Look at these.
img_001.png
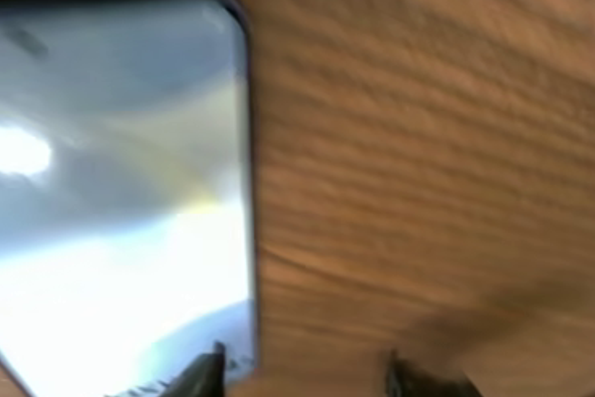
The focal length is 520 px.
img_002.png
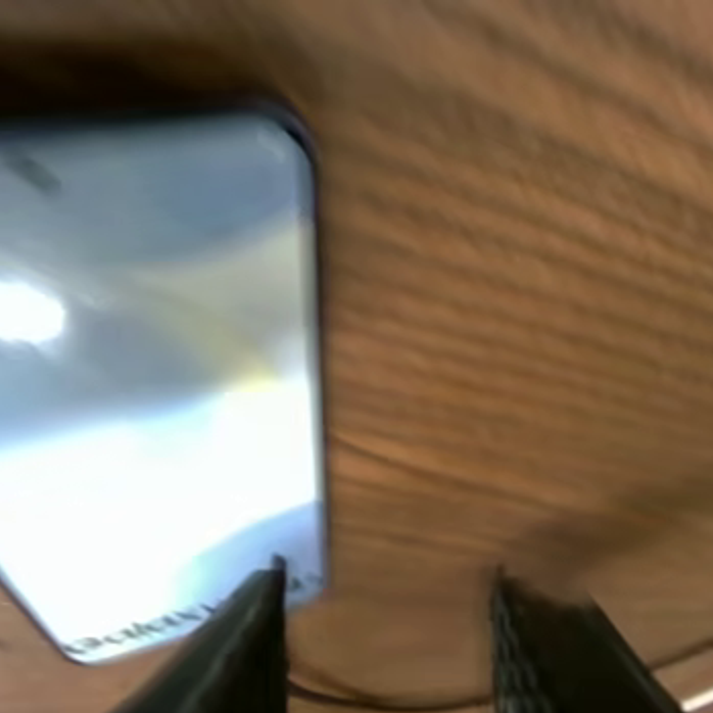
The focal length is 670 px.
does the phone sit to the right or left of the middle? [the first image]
left
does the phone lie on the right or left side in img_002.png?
left
